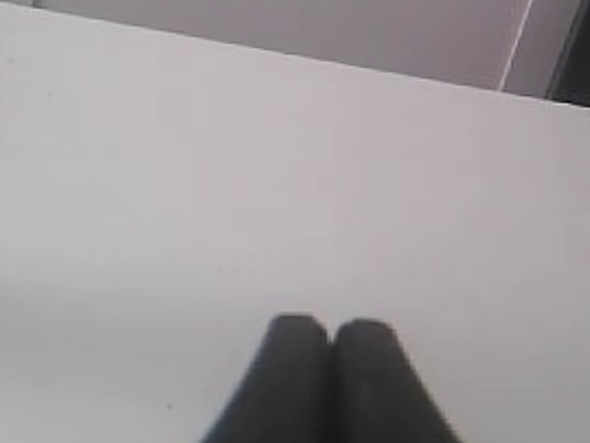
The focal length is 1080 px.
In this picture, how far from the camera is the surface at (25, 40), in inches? Estimated at 27.8 inches.
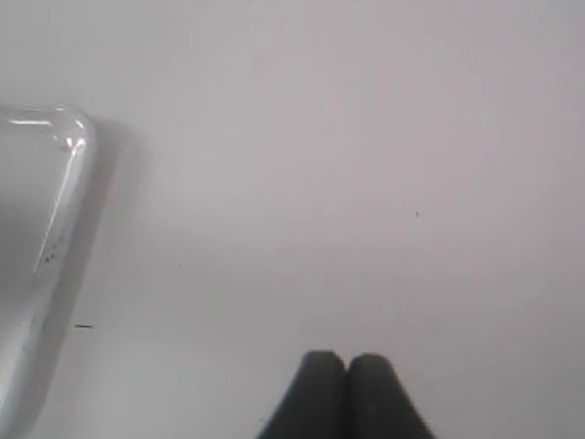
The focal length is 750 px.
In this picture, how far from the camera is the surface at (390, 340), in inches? Estimated at 13.9 inches.
